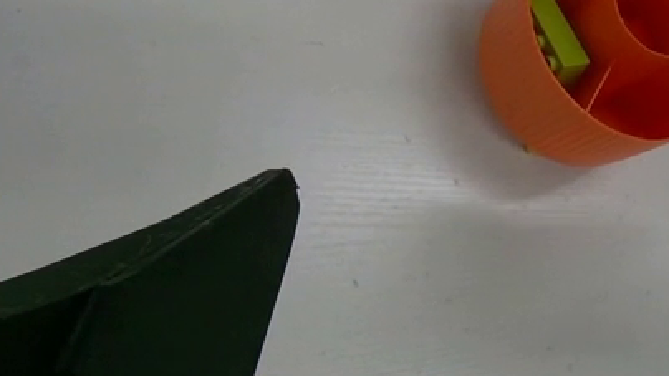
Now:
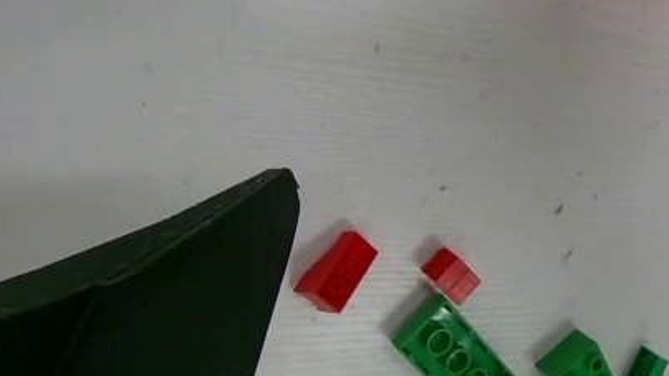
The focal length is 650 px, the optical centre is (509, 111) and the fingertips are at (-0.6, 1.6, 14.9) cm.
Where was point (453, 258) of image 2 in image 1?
out of view
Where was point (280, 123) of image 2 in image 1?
[287, 358]
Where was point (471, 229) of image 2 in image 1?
out of view
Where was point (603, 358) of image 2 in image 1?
out of view
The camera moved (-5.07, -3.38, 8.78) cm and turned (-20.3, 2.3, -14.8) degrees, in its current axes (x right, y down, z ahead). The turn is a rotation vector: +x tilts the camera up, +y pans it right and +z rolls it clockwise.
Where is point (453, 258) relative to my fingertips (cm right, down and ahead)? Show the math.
Match in image 1: out of view, so can't triangulate
Estimated depth ≈ 30.5 cm
Right of the camera = (x - centre x) * depth / focal length = (453 - 509) * 30.5 / 650 = -2.6 cm
Down from the camera = (y - centre y) * depth / focal length = (258 - 111) * 30.5 / 650 = 6.9 cm
Offset = (right, down, depth) - fingertips = (-2.6, 6.9, 30.5) - (-0.6, 1.6, 14.9) = (-2.0, 5.3, 15.6) cm
Is that point where the fingertips would close? no
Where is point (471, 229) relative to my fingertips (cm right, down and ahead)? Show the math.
Match in image 1: out of view, so can't triangulate
Estimated depth ≈ 32.2 cm
Right of the camera = (x - centre x) * depth / focal length = (471 - 509) * 32.2 / 650 = -1.9 cm
Down from the camera = (y - centre y) * depth / focal length = (229 - 111) * 32.2 / 650 = 5.8 cm
Offset = (right, down, depth) - fingertips = (-1.9, 5.8, 32.2) - (-0.6, 1.6, 14.9) = (-1.3, 4.2, 17.3) cm
Is that point where the fingertips would close? no
